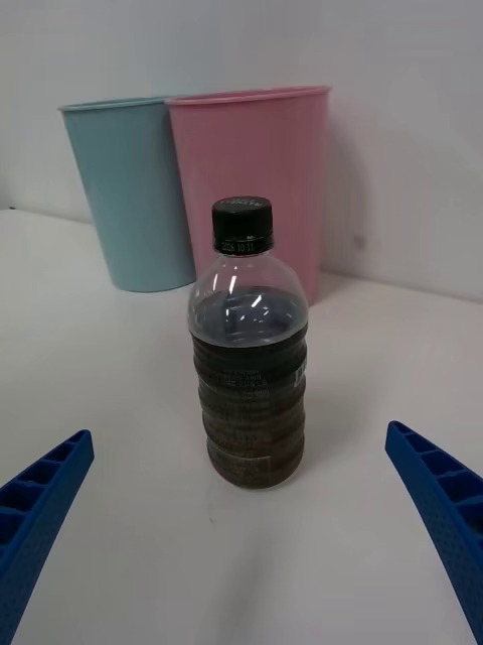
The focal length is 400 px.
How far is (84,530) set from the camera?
0.813 feet

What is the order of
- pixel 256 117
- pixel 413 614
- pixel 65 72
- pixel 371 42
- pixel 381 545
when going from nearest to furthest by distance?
1. pixel 413 614
2. pixel 381 545
3. pixel 256 117
4. pixel 371 42
5. pixel 65 72

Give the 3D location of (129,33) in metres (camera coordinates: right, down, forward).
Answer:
(-0.148, -0.399, 0.534)

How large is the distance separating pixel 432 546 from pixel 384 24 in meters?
0.443

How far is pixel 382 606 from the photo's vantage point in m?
0.201

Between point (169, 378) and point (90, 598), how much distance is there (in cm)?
18.5

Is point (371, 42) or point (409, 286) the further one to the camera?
point (409, 286)

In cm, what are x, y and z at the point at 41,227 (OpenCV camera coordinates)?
(-40.3, -20.3, 81.0)

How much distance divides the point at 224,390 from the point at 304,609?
4.72 inches

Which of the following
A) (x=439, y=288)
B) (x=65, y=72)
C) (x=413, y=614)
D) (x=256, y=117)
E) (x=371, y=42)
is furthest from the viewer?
(x=65, y=72)

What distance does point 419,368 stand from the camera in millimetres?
355

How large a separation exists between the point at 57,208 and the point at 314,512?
82.3 cm

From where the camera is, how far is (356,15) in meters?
0.384

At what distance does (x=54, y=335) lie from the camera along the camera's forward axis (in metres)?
0.447

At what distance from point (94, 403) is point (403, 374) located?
27.4 cm

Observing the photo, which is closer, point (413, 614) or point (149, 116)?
point (413, 614)

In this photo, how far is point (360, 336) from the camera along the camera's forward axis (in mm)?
404

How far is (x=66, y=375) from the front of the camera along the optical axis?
384 millimetres

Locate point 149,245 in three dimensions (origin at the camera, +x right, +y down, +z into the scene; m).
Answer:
(-0.107, -0.097, 0.481)

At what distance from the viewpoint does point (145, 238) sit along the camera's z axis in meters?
0.476

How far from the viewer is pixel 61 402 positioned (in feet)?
1.153

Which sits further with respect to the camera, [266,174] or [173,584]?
[266,174]

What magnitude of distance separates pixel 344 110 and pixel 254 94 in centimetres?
10.4
